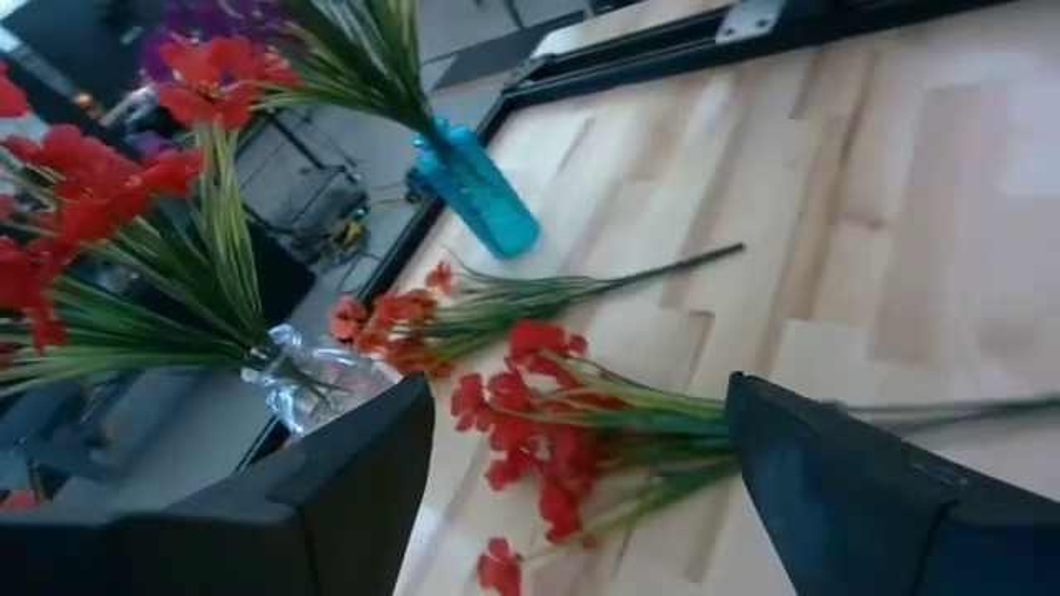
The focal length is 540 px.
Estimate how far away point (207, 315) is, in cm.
29.5
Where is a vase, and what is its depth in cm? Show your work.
Position in the image: (457, 168)
Edges: (435, 139), (521, 252)
Size in pixels = sqrt((521 - 435)^2 + (252 - 139)^2) = 142 px
Real size: about 12.2 cm
Distance = focal length * real size / size in pixels = 540 * 12.2 / 142 = 46.4 cm
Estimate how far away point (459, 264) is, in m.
0.526
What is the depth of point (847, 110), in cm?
38.6
